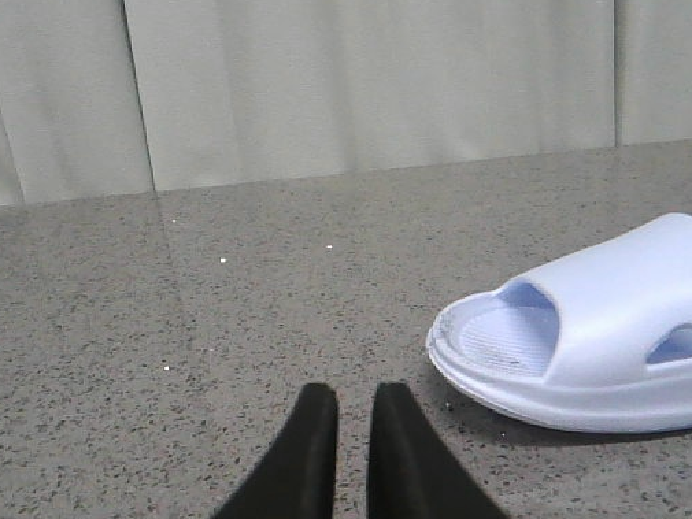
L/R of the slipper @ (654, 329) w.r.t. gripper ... right
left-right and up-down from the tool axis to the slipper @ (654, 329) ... right by 11 cm, then down by 5 cm
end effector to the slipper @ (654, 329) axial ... 12 cm
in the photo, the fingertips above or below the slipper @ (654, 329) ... below
